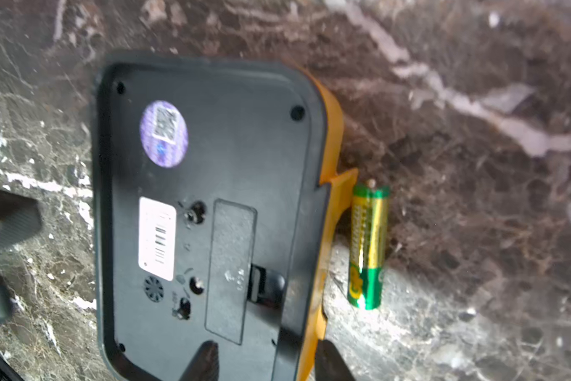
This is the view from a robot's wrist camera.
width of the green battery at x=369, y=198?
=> 0.5 inches
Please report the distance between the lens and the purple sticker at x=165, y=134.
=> 4.3 inches
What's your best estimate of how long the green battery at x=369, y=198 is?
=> 1.9 inches
